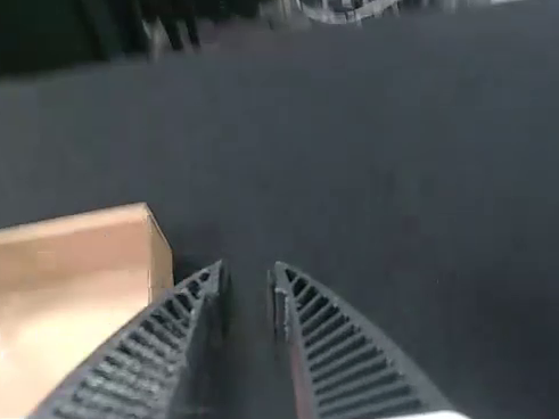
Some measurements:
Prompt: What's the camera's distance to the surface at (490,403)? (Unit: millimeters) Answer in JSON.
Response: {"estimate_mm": 243}

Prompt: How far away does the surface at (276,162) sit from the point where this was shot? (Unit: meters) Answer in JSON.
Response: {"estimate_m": 0.333}

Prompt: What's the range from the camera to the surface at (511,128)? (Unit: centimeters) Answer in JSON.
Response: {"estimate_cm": 32.2}

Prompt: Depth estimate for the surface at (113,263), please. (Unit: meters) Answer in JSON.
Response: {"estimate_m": 0.299}

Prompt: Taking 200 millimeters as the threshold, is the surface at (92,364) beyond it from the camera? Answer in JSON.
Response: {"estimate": false}

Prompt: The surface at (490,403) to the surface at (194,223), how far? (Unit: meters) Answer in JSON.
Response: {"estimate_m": 0.184}

